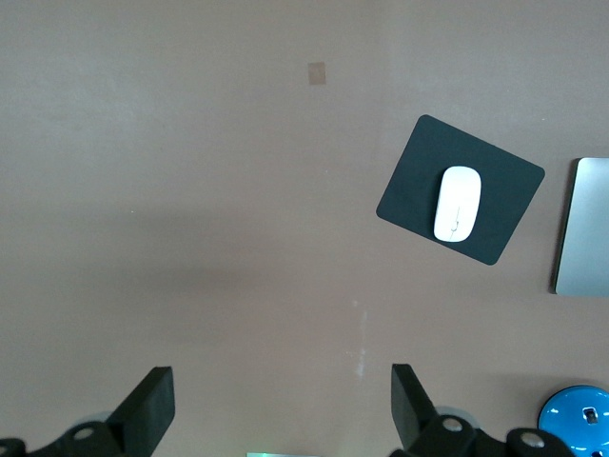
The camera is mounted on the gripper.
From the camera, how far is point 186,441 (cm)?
~65.4 cm
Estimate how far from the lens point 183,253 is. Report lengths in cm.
~58.1 cm
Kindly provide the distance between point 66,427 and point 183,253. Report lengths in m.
~0.401 m
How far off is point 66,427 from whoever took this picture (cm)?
~65.5 cm
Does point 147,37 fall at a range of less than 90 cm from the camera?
Yes
